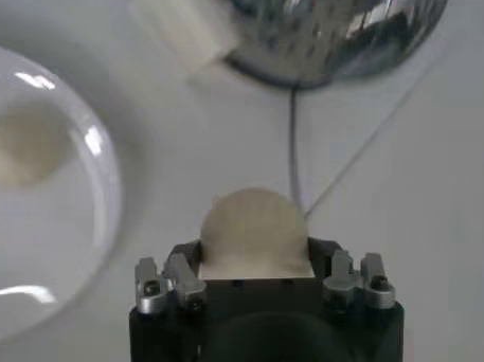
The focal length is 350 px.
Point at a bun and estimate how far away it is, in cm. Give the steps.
Pixel: (254, 234)
Edge pixels: (201, 232), (307, 232)
Apparent size = 307 - 201 = 106 px
Real size ≈ 7.0 cm
Depth = focal length * real size / apparent size = 350 * 7.0 / 106 = 23.1 cm
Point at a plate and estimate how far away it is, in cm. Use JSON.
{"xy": [108, 185], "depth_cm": 41.4}
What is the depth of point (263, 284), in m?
0.16
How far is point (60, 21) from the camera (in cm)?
39.0
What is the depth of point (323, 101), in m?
0.57
